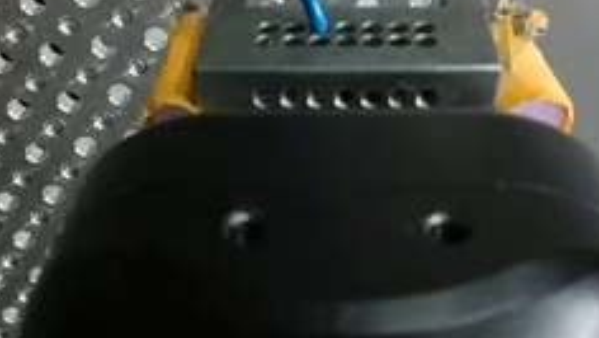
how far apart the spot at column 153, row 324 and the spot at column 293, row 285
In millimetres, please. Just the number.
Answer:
12
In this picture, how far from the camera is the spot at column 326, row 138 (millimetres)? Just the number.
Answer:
80
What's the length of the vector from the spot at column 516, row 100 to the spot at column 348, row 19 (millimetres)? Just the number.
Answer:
27
